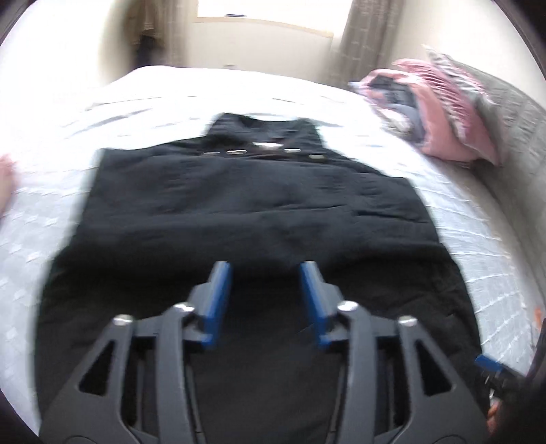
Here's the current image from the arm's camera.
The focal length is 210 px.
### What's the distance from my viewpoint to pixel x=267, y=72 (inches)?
about 72.3 in

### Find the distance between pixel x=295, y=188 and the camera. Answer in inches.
about 11.3 in

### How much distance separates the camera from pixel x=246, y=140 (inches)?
about 15.2 in

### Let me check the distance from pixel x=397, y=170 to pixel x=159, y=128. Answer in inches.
about 25.0 in

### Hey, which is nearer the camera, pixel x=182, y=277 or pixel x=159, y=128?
pixel x=182, y=277

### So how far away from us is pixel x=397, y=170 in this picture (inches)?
about 19.2 in

